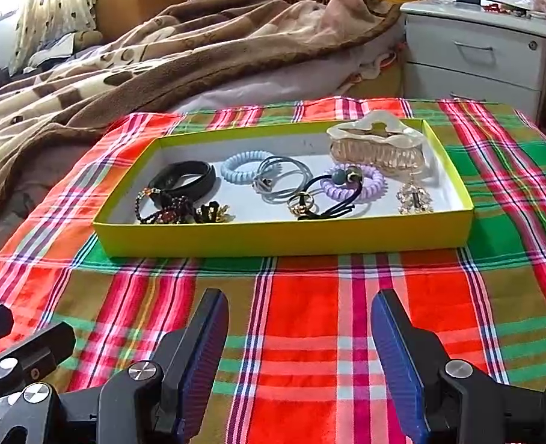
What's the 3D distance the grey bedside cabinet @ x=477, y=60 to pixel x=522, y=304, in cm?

About 80.7cm.

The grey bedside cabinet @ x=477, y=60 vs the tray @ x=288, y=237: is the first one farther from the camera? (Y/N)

Y

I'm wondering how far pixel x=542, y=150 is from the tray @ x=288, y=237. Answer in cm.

Around 29.7cm.

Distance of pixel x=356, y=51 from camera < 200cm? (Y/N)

Y

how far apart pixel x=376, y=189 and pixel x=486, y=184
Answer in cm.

10.6cm

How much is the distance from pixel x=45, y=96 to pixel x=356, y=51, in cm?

I get 86.8cm.

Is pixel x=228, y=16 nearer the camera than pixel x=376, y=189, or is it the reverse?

That would be pixel x=376, y=189.

